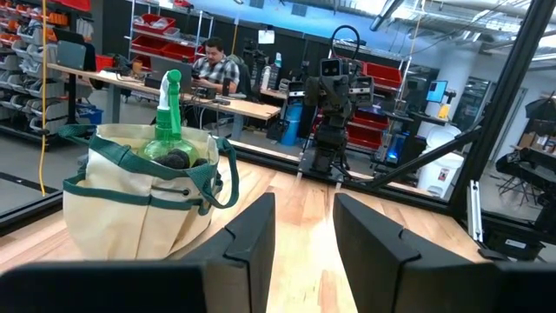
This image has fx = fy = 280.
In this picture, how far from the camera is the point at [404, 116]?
381.2 centimeters

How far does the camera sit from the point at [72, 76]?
246.2 centimeters

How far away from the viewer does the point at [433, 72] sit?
448.8 centimeters

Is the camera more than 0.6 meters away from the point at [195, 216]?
No

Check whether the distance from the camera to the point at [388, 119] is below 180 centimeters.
No

